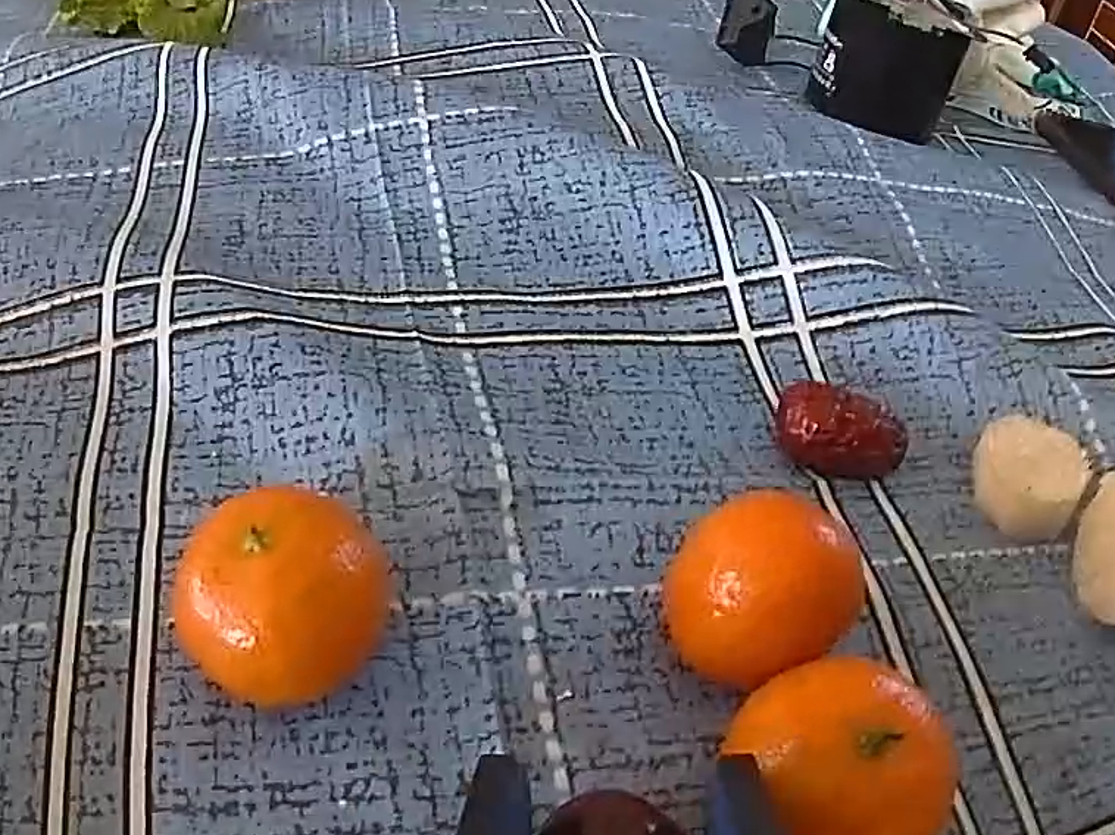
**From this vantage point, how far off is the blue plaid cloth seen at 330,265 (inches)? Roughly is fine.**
about 8 inches

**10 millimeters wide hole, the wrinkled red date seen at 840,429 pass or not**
no

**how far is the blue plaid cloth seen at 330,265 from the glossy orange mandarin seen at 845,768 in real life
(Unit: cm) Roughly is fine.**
about 17 centimeters

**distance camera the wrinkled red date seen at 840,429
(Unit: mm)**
about 187 millimeters

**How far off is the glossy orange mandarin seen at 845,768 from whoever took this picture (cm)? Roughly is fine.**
about 12 centimeters

